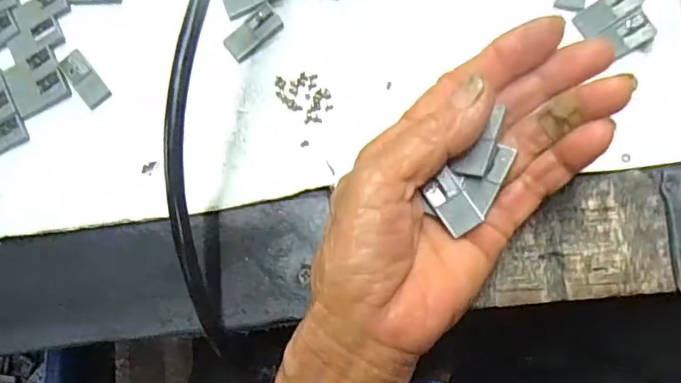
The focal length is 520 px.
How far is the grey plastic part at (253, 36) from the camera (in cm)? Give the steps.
Edges: (230, 54), (277, 14)
Actual size ≈ 2.9 cm
Apparent size = √((277 − 230)² + (54 − 14)²) = 62 px
Distance from the camera = focal length × actual size / apparent size = 520 × 2.9 / 62 = 24.3 cm
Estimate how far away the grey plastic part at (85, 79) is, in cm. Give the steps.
Edges: (66, 56), (102, 103)
Actual size ≈ 2.9 cm
Apparent size = √((102 − 66)² + (103 − 56)²) = 59 px
Distance from the camera = focal length × actual size / apparent size = 520 × 2.9 / 59 = 25.6 cm
